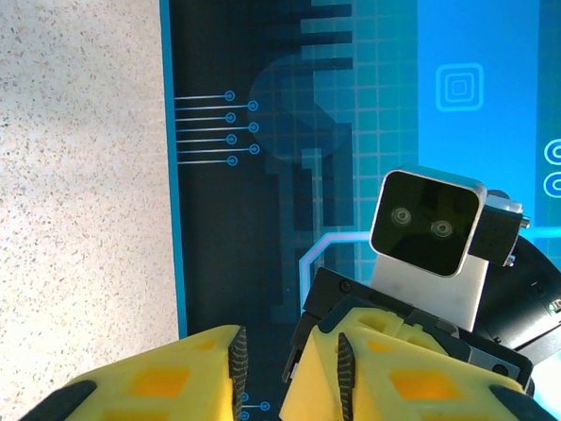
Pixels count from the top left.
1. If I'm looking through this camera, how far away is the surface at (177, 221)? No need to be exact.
635 mm
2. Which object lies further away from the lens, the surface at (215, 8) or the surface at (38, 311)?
the surface at (215, 8)
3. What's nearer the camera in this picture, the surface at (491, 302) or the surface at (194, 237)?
the surface at (491, 302)
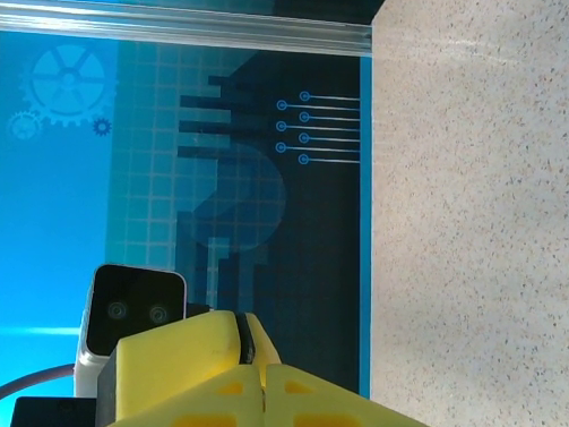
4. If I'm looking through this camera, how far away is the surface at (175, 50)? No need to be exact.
739 mm
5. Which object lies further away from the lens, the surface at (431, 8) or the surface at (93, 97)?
the surface at (93, 97)
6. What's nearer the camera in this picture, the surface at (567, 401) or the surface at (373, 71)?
the surface at (567, 401)
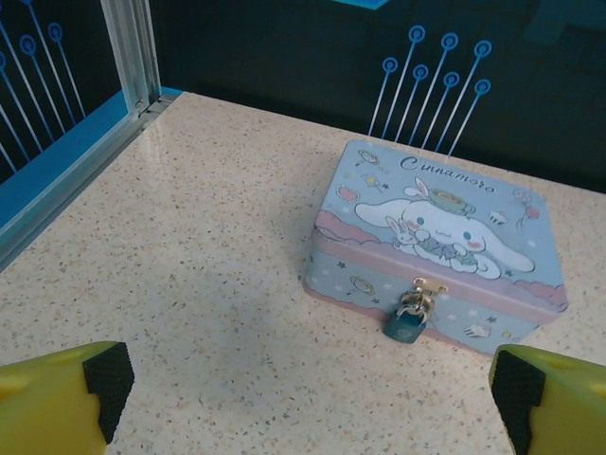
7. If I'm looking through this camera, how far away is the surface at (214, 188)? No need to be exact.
376 mm
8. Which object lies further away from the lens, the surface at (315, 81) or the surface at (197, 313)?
the surface at (315, 81)
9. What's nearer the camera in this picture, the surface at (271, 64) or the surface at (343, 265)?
the surface at (343, 265)
